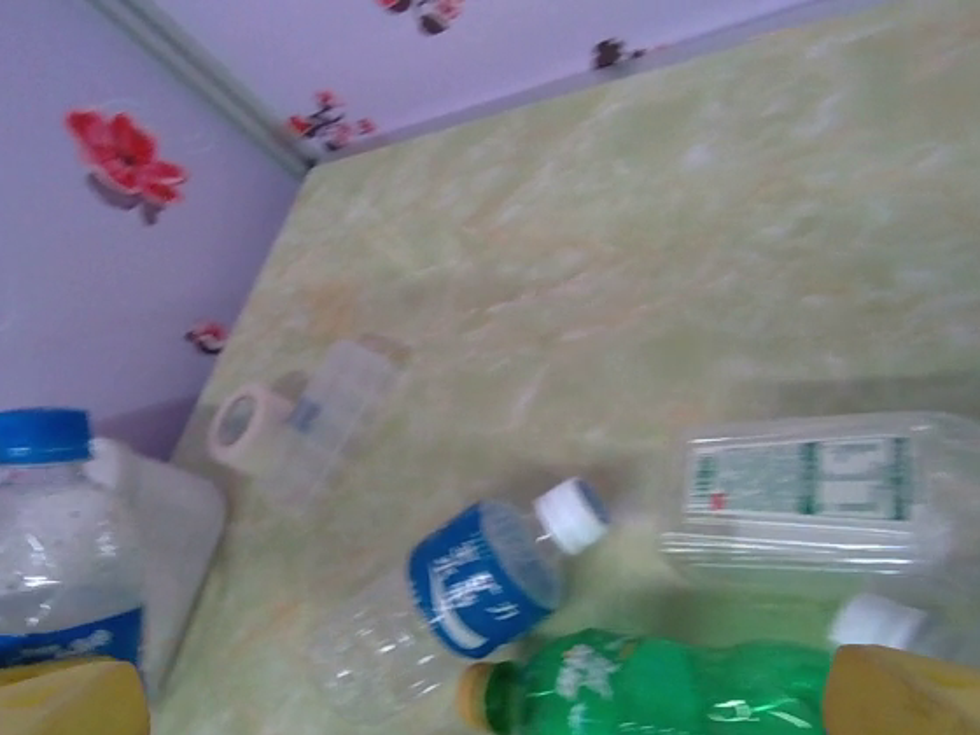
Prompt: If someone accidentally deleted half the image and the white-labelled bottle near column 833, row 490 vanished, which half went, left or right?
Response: Right.

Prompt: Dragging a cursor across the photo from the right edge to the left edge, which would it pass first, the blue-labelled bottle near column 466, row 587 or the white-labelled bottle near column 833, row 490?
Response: The white-labelled bottle.

